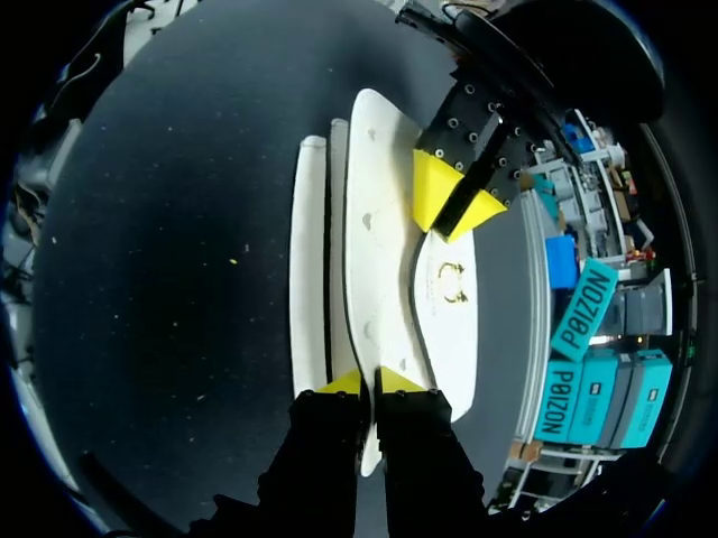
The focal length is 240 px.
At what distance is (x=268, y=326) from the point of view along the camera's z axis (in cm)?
11.8

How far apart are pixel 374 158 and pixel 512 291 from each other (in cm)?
35.1

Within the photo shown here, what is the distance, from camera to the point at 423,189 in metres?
0.112

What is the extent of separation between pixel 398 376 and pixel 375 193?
0.288 ft

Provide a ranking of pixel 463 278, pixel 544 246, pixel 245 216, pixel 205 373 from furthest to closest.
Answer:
pixel 544 246, pixel 463 278, pixel 245 216, pixel 205 373

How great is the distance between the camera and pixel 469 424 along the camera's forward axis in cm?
24.8

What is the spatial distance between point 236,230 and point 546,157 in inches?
125.87

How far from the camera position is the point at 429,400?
0.251 ft

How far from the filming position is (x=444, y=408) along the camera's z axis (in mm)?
71

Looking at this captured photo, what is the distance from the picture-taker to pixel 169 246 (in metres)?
0.086

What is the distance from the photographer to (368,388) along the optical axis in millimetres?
96

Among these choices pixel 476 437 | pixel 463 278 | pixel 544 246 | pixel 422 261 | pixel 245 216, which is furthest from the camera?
pixel 544 246

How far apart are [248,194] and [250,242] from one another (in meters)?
0.028

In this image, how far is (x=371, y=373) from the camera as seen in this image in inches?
4.06

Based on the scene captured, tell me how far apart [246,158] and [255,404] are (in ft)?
0.461

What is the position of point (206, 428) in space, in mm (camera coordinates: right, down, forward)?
(-88, 80, 85)

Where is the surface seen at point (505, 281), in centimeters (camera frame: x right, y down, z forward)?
(21.2, 0.5, 33.6)

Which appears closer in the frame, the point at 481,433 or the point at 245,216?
the point at 245,216

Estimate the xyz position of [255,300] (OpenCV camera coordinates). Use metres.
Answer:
(-0.061, 0.012, 0.115)

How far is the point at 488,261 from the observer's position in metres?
0.297

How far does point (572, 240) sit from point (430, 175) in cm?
89.0

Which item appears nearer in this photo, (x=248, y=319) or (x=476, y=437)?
(x=248, y=319)

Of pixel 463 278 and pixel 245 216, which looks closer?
pixel 245 216
